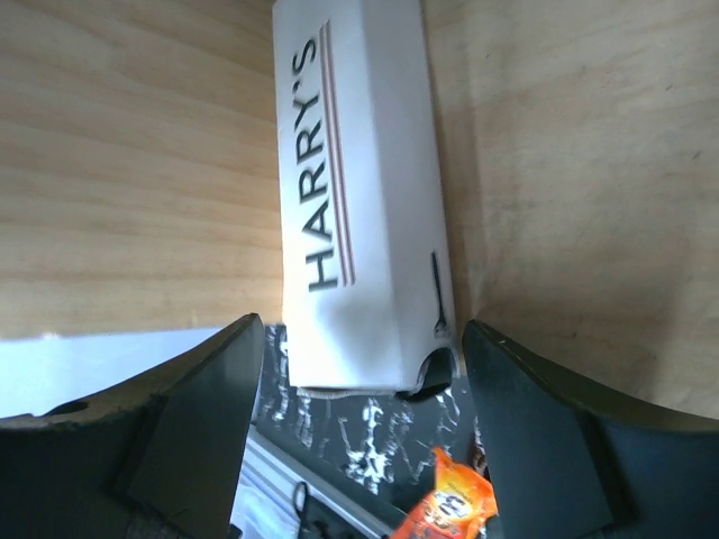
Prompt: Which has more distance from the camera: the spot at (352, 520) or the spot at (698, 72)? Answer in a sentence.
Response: As for the spot at (698, 72) and the spot at (352, 520), the farther away is the spot at (352, 520).

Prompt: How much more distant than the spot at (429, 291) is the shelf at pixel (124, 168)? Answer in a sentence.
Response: The depth of the shelf at pixel (124, 168) minus the depth of the spot at (429, 291) comes out to 1.4 in.

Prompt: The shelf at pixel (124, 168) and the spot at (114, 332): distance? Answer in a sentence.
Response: The distance separating the shelf at pixel (124, 168) and the spot at (114, 332) is roughly 2.7 in.

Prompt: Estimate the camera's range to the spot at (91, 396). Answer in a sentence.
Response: The z-distance from the camera to the spot at (91, 396) is 3.3 in.

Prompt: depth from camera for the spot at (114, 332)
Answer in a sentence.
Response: The distance between the camera and the spot at (114, 332) comes out to 7.2 in.

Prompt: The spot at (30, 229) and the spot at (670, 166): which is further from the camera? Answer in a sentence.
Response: Between the spot at (30, 229) and the spot at (670, 166), the greater distance from the camera belongs to the spot at (30, 229).

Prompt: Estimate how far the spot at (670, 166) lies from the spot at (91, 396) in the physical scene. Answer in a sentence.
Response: Measured point to point, the spot at (91, 396) and the spot at (670, 166) are 5.6 in apart.

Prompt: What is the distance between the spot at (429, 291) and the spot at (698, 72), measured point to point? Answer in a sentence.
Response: The distance from the spot at (429, 291) to the spot at (698, 72) is 3.6 in.

